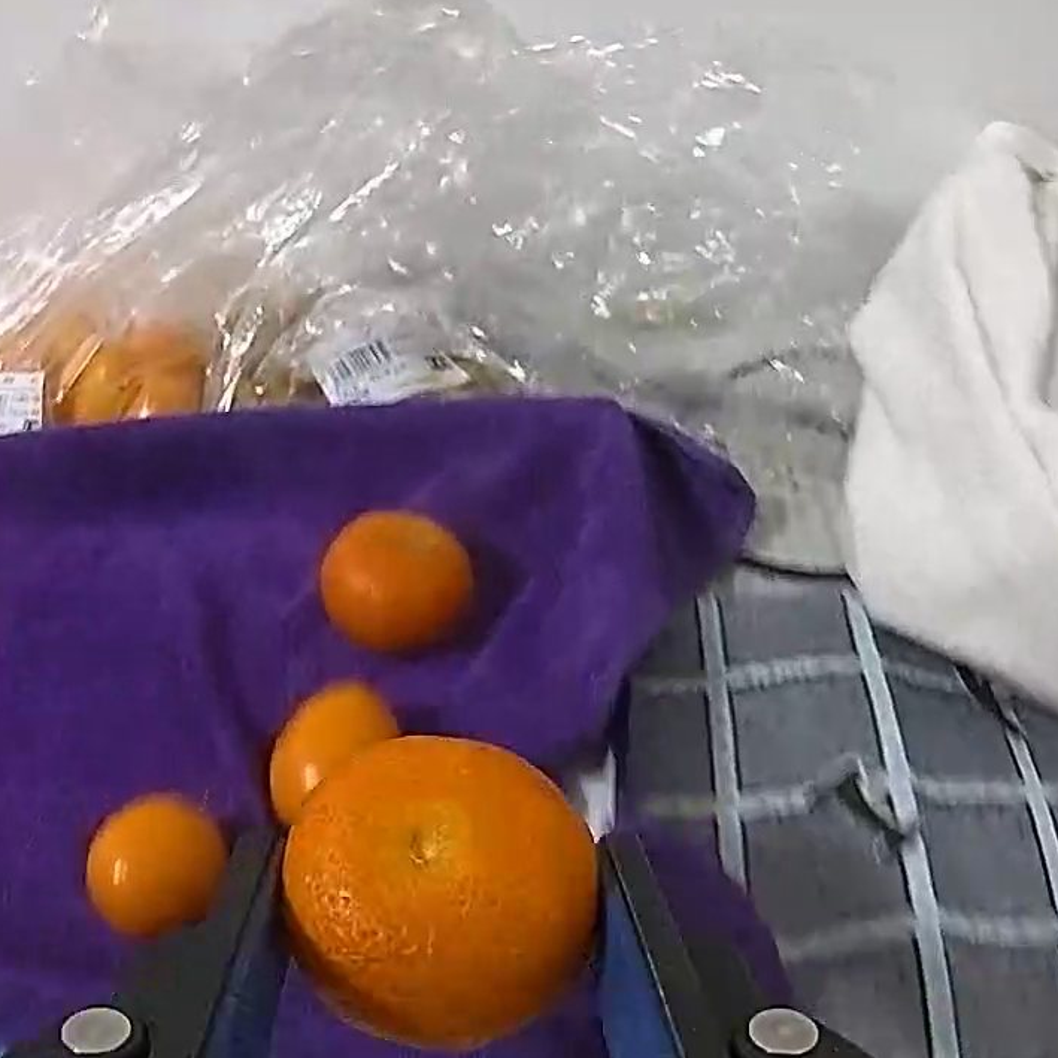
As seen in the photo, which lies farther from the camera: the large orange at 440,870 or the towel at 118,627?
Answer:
The towel.
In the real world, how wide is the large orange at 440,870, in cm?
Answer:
3.7 centimetres.
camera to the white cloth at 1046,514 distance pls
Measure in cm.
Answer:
18.2 centimetres.
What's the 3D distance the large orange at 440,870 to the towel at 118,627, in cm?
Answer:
21.0 centimetres.
